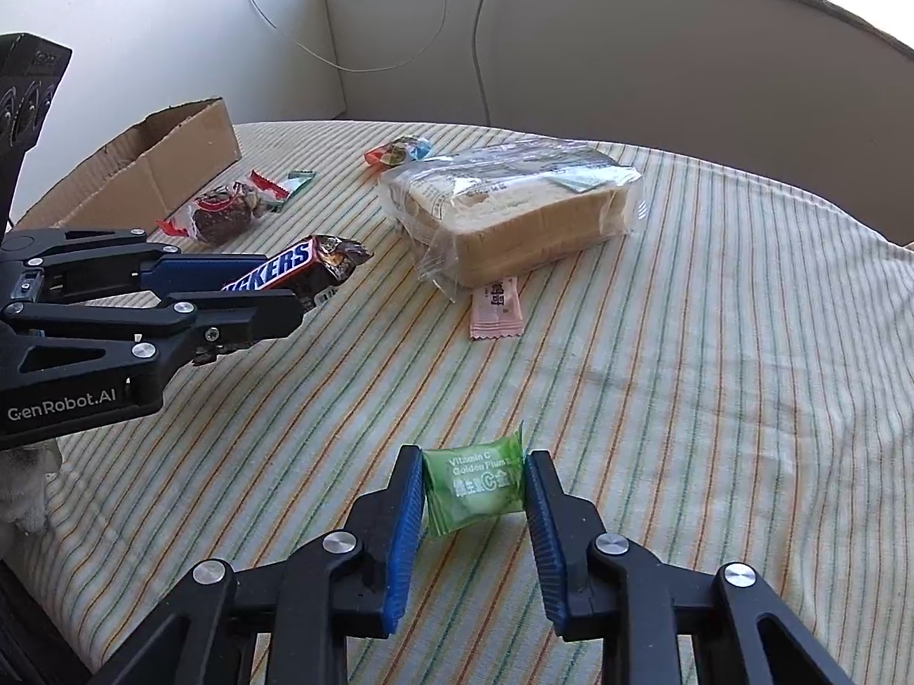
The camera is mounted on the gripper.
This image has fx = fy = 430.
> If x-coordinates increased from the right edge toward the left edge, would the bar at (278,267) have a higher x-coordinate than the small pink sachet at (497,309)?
yes
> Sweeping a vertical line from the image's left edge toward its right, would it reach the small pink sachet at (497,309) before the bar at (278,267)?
no
